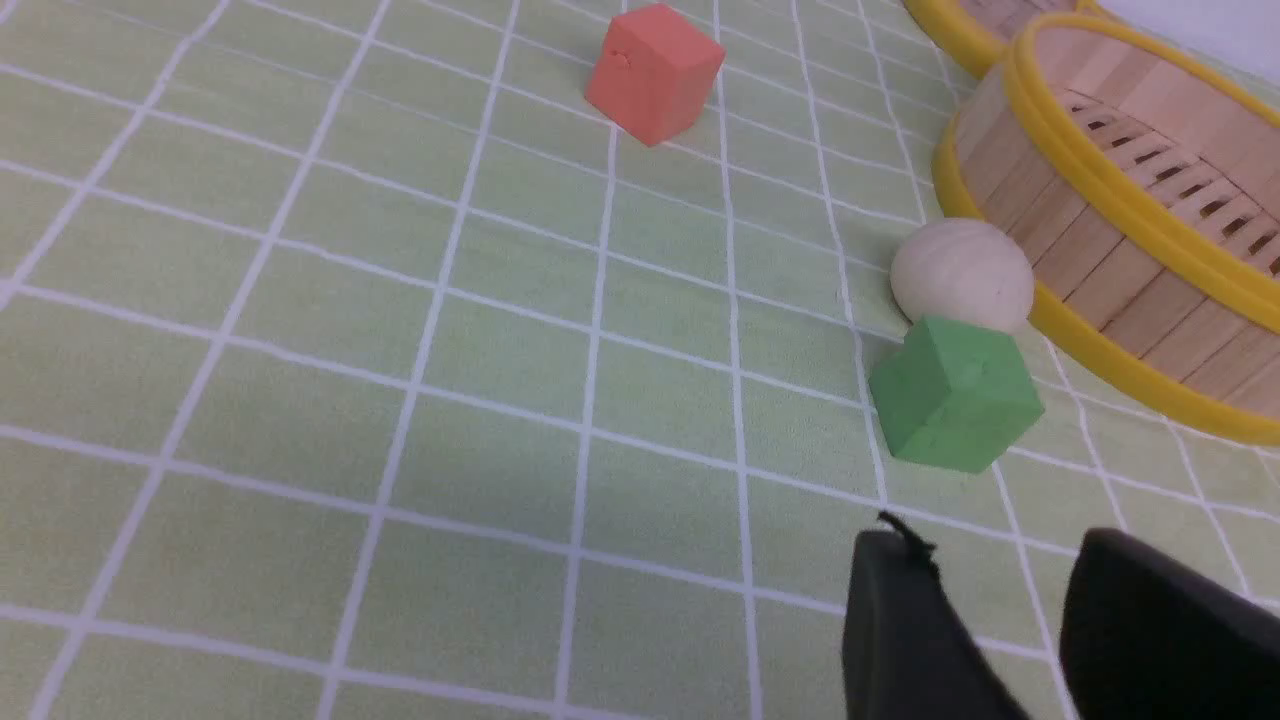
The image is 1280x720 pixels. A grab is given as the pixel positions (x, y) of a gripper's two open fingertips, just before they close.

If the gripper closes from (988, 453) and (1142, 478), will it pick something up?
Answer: No

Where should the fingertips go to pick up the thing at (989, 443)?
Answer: [[894, 332], [971, 496]]

